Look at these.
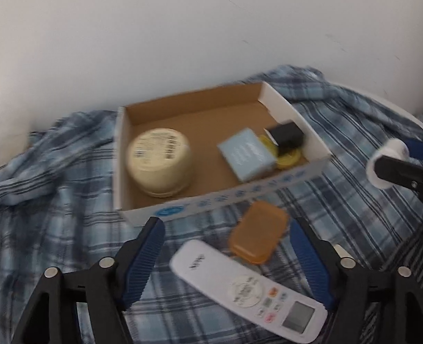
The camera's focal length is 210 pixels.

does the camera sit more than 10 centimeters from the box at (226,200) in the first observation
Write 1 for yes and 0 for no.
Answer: 1
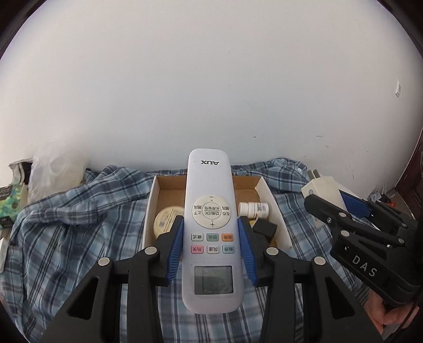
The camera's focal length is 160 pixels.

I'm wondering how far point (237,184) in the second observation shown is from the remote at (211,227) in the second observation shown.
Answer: 26.0 centimeters.
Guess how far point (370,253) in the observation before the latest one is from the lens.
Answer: 17.2 centimeters.
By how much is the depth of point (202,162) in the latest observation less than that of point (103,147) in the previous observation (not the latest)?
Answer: 13.8 centimeters.
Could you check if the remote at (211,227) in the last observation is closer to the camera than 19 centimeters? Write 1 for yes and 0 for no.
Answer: 1
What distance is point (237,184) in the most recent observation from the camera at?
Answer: 36.5 centimeters.
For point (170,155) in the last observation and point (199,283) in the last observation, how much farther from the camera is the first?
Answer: 30.5 centimeters.
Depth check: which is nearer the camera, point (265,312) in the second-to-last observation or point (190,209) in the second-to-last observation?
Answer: Point (265,312) in the second-to-last observation.
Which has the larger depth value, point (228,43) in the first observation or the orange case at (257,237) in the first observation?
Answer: Point (228,43) in the first observation.
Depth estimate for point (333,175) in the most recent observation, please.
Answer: 60.7 centimeters.
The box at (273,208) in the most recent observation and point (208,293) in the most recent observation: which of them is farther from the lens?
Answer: The box at (273,208) in the most recent observation.
